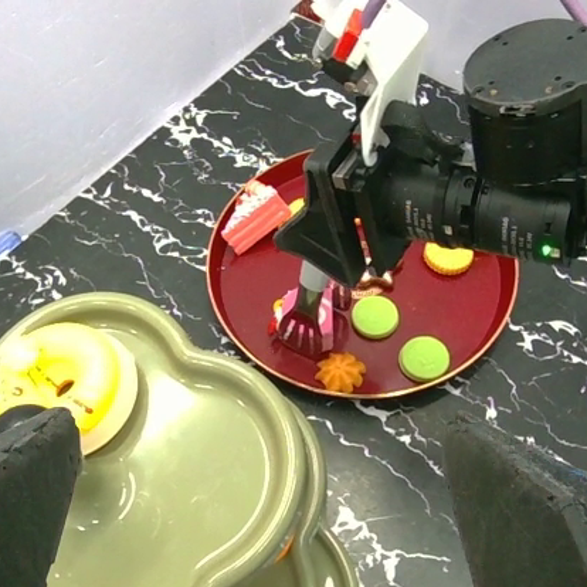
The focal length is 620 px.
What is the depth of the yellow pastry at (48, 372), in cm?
29.2
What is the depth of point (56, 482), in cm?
13.4
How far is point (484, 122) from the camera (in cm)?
27.1
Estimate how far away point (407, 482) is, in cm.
52.3
